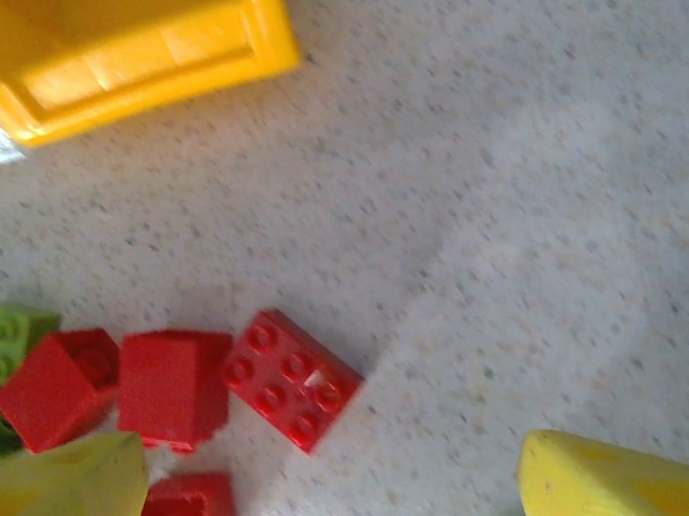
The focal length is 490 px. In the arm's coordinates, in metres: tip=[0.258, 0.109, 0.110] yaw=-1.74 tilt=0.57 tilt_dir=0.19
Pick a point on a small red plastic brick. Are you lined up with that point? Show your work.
Small red plastic brick: at (281, 372)
Where the gripper would land: (387, 380)
Error right in the picture ≈ -0.035 m
Error up in the picture ≈ 0.005 m
Picture right, in the arm's axes = (cos(yaw), sin(yaw)) = (cos(-1.74), sin(-1.74)) = (-0.168, -0.986)
Picture up, in the arm's axes = (-sin(yaw), cos(yaw)) = (0.986, -0.168)
Move = error right × picture right + error up × picture up = -0.035 × (-0.168, -0.986) + 0.005 × (0.986, -0.168) = (0.011, 0.034) m
Goal = tip + move = (0.258, 0.109) + (0.011, 0.034) = (0.269, 0.143) m
Distance to move = √(0.011² + 0.034²) = 0.036 m
Lined up (within 0.02 m)? 0.036 ≥ 0.02, so no
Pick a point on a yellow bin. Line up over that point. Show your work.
Yellow bin: at (65, 51)
Where the gripper would land: (387, 380)
Error right in the picture ≈ -0.107 m
Error up in the picture ≈ 0.122 m
Picture right, in the arm's axes = (cos(yaw), sin(yaw)) = (cos(-1.74), sin(-1.74)) = (-0.168, -0.986)
Picture up, in the arm's axes = (-sin(yaw), cos(yaw)) = (0.986, -0.168)
Move = error right × picture right + error up × picture up = -0.107 × (-0.168, -0.986) + 0.122 × (0.986, -0.168) = (0.138, 0.085) m
Goal = tip + move = (0.258, 0.109) + (0.138, 0.085) = (0.396, 0.194) m
Distance to move = √(0.138² + 0.085²) = 0.162 m
Already lined up (within 0.02 m)? 0.162 ≥ 0.02, so no
